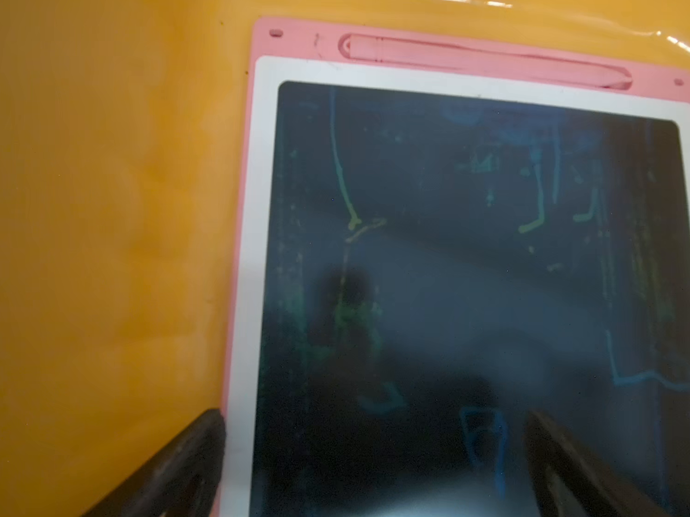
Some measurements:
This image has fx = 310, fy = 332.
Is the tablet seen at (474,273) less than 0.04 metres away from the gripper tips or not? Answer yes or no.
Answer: no
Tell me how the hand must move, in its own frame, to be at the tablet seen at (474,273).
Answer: right: 0.035 metres; up: 0.031 metres; forward: 0.034 metres
